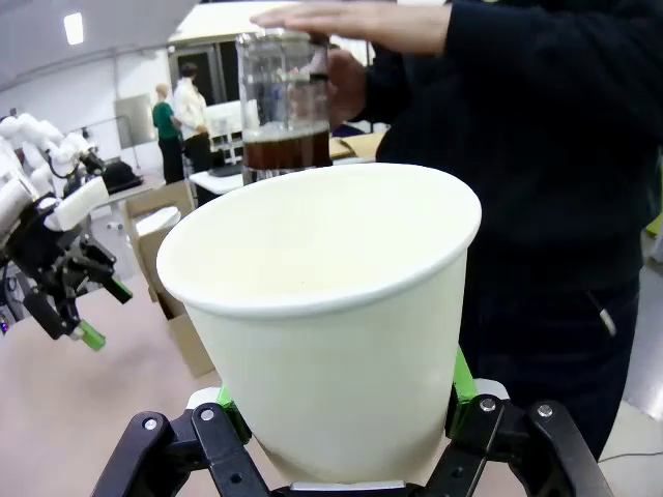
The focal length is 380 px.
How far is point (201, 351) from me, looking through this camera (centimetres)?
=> Roughly 44.0cm from the viewpoint.
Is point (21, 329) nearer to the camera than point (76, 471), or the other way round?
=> Point (76, 471) is nearer the lens.
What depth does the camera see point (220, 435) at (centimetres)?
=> 9.7cm from the camera.
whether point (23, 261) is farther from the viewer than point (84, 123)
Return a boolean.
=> false
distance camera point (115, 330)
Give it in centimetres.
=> The depth is 56.3cm.
